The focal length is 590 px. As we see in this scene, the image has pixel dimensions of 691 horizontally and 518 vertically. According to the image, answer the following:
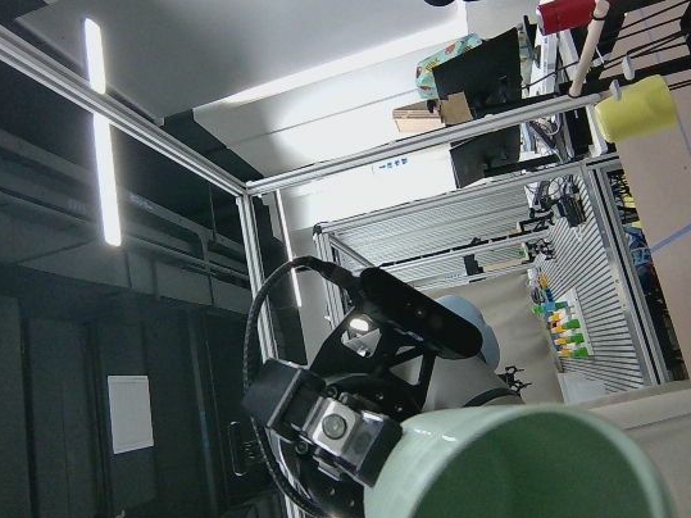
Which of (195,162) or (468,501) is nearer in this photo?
(468,501)

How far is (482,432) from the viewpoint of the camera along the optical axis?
0.550ft

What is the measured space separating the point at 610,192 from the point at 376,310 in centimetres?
180.8

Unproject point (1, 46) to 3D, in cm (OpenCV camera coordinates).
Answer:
(-47.6, -29.4, 79.2)

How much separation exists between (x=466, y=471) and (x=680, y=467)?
5.733ft

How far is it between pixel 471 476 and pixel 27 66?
882mm

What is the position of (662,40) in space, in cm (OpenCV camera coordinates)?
(50.5, -34.9, 95.2)

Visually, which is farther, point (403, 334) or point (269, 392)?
point (403, 334)

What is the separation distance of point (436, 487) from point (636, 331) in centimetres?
182.1

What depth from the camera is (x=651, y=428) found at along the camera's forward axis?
172.9cm

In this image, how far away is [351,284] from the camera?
369 mm

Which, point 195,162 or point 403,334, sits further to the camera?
point 195,162

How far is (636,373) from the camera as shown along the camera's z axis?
6.386 feet

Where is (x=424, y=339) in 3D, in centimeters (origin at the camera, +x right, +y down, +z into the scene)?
(4.9, 4.9, 36.8)

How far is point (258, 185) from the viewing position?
5.133 feet

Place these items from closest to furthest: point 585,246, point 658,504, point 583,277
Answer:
1. point 658,504
2. point 585,246
3. point 583,277

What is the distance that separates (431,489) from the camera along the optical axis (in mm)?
260

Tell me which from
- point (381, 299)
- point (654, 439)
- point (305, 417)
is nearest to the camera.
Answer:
point (305, 417)

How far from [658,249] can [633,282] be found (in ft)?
2.12

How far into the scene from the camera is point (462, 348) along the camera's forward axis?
0.37 meters

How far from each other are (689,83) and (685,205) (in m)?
0.26

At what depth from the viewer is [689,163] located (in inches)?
39.13

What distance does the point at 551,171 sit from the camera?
2.03 meters
